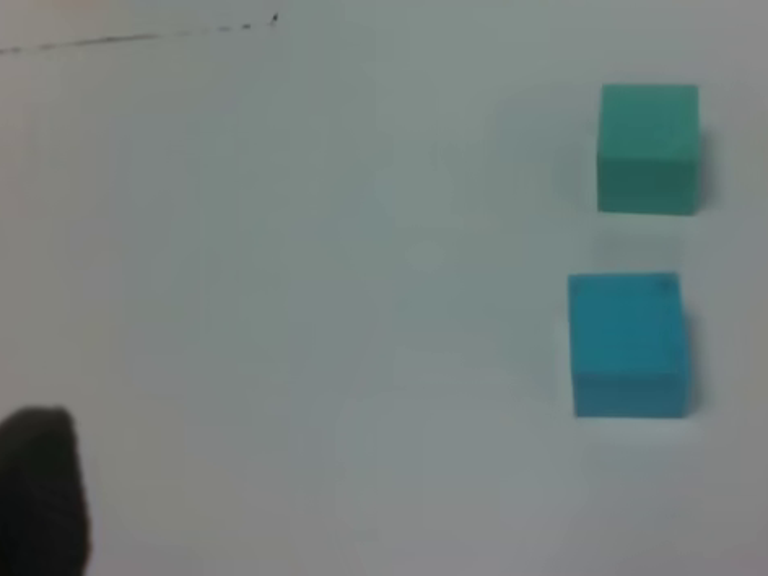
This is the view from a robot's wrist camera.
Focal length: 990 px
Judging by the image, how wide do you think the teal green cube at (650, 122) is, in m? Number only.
0.039
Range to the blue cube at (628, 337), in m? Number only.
0.351
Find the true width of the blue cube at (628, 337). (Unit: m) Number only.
0.040
